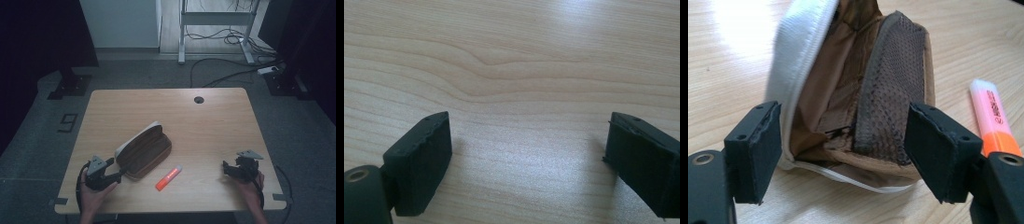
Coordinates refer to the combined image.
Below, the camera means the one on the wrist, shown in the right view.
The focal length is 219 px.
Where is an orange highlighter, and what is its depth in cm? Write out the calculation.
Pixel: (994, 121)
Edge pixels: (978, 125), (1005, 115)
Span in pixels = √((1005 - 978)² + (125 - 115)²) = 29 px
True span ≈ 2.8 cm
Distance from the camera = focal length · true span / span in pixels = 219 · 2.8 / 29 = 21.1 cm
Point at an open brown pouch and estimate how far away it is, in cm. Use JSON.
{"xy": [858, 101], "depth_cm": 14.9}
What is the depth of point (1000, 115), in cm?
20.6
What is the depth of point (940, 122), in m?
0.08
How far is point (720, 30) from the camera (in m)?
0.27
